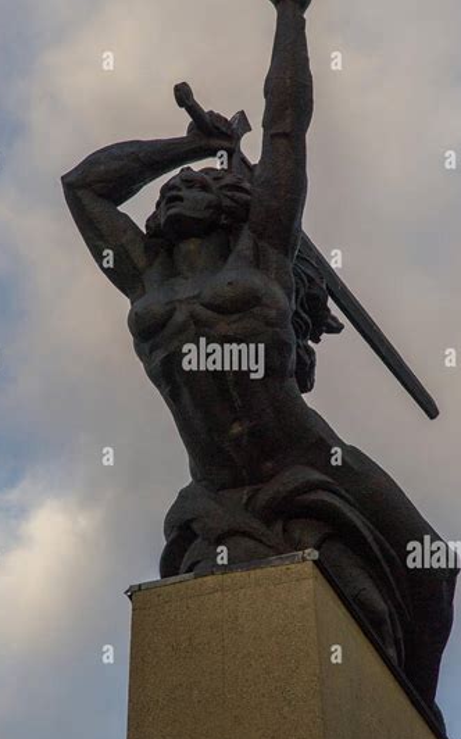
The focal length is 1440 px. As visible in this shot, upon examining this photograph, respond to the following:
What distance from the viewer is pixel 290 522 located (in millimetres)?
8893

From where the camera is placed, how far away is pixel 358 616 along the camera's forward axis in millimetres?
8348

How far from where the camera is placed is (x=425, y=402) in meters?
11.3

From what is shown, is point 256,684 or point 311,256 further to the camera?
point 311,256

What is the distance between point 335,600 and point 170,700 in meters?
1.08

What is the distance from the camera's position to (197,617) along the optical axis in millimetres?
7821

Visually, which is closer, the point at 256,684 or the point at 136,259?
the point at 256,684

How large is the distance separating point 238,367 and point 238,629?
6.04 feet

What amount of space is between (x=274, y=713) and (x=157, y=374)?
2.56 meters

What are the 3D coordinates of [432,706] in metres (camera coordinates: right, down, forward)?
(1.33, 2.22, 9.47)

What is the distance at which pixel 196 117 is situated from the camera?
33.8 ft

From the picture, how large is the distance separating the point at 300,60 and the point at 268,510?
2963 mm

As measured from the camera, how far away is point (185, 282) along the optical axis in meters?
9.29

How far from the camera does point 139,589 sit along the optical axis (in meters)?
8.11

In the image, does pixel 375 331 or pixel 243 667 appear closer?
pixel 243 667

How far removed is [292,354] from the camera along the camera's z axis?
9.10 m

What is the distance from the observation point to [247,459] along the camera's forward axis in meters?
9.01

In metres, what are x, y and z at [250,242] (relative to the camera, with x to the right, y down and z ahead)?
(0.13, -0.83, 9.40)

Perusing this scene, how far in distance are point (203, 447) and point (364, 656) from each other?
1.69 meters

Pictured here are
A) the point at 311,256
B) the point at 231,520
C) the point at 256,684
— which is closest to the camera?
the point at 256,684

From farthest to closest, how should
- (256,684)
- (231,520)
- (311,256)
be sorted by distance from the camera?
(311,256) > (231,520) > (256,684)

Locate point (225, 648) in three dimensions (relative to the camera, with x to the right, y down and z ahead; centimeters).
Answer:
(-3, 148, 763)

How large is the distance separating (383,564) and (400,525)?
1.02ft
